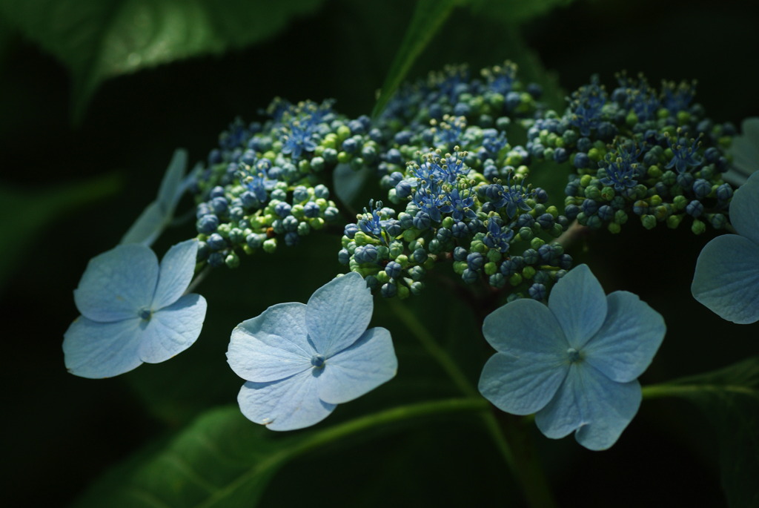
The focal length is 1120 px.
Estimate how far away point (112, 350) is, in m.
0.232
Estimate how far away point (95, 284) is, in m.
0.243
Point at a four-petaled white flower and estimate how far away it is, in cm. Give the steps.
Pixel: (310, 356)
Opposite edges: (238, 399), (371, 315)
Apparent size = √((371 - 238)² + (399 - 315)²) = 157 px
Actual size ≈ 3.0 cm
Depth = focal length × actual size / apparent size = 1120 × 3.0 / 157 = 21.4 cm
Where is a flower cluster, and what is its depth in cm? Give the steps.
Pixel: (456, 231)
Opposite edges: (345, 228), (564, 228)
Apparent size = 564 - 345 = 219 px
Actual size ≈ 4.2 cm
Depth = focal length × actual size / apparent size = 1120 × 4.2 / 219 = 21.5 cm
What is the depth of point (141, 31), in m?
0.309
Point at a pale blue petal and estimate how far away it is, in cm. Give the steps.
Pixel: (590, 408)
Opposite edges: (535, 420), (640, 396)
Apparent size = √((640 - 535)² + (420 - 396)²) = 108 px
Actual size ≈ 2.0 cm
Depth = focal length × actual size / apparent size = 1120 × 2.0 / 108 = 20.7 cm
